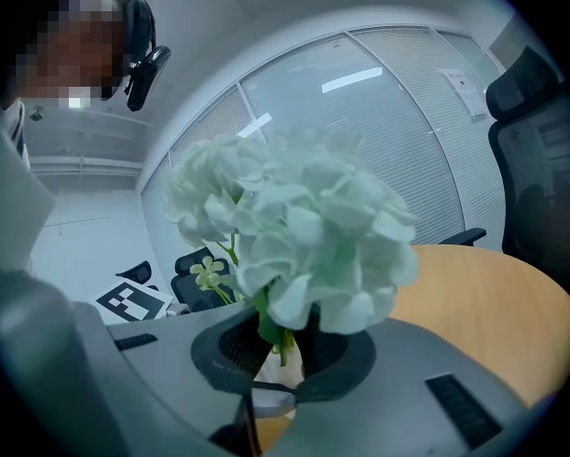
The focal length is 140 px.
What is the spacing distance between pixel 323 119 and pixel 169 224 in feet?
5.940

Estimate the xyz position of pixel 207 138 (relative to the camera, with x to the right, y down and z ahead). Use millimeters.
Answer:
(-696, -800, 1031)

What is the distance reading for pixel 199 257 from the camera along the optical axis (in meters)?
1.060

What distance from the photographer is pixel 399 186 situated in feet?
2.152

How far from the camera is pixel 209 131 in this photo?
1.018m

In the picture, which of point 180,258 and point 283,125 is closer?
point 283,125

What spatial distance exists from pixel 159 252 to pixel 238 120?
1.885 metres

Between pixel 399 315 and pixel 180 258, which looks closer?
pixel 399 315

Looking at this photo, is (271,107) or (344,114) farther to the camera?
(271,107)

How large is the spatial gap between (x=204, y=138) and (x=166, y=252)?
4.652 ft

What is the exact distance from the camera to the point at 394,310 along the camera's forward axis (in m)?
0.250

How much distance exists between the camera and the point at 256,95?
2.755ft

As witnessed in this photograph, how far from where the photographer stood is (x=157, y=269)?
1599 mm

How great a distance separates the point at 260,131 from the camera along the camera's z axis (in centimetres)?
87.3

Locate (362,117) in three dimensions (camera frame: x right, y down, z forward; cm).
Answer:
(47.3, -67.5, 65.2)

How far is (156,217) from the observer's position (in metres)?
1.462

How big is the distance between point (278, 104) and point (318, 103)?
0.937 ft

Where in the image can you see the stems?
(281, 341)
